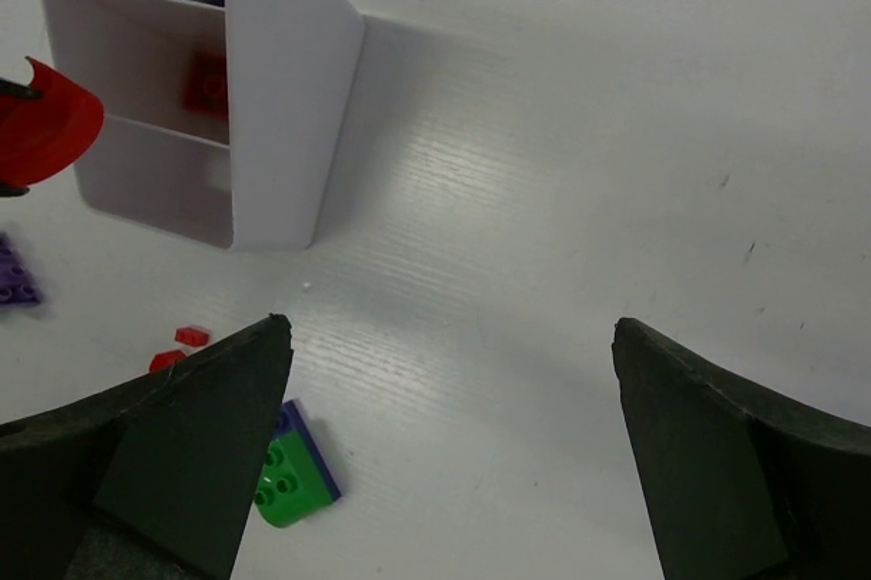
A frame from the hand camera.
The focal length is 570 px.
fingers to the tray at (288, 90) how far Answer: approx 169 millimeters
